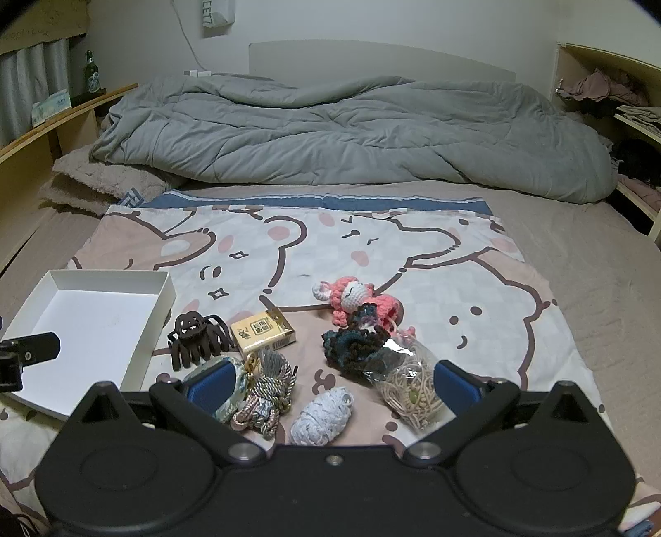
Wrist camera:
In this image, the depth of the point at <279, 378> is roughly 325 mm.
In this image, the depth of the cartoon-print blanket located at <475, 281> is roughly 493 mm.
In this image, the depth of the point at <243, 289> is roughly 474 mm.
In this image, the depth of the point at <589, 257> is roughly 572 mm.
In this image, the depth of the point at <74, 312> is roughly 408 mm.
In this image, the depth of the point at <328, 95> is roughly 954 mm.
